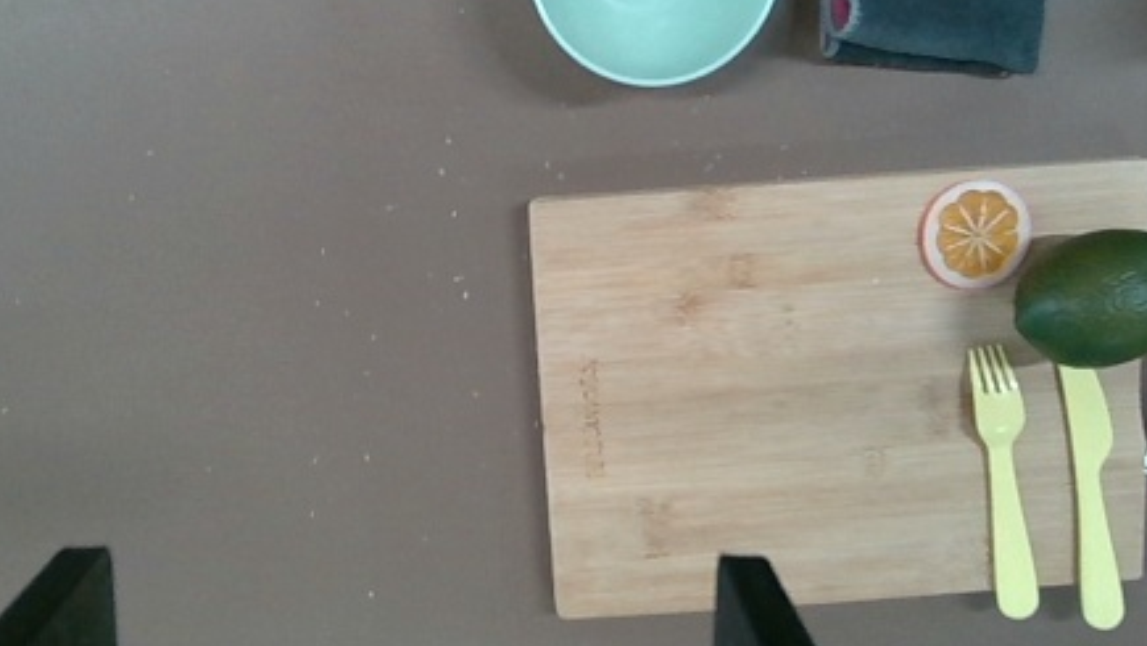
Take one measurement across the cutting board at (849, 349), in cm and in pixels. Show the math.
Actual span ≈ 23.6 cm
Endpoints: (838, 179), (867, 598)
Span in the image = √((867 - 838)² + (598 - 179)²) = 420 px
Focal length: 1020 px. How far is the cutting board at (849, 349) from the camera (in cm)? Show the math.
Depth = focal length × actual span / span in the image = 1020 × 23.6 / 420 = 57.3 cm
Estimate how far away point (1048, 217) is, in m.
0.53
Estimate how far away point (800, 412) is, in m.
0.55
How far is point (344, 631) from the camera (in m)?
0.58
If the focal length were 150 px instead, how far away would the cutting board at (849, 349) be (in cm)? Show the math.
Depth = focal length × actual span / span in the image = 150 × 23.6 / 420 = 8.4 cm
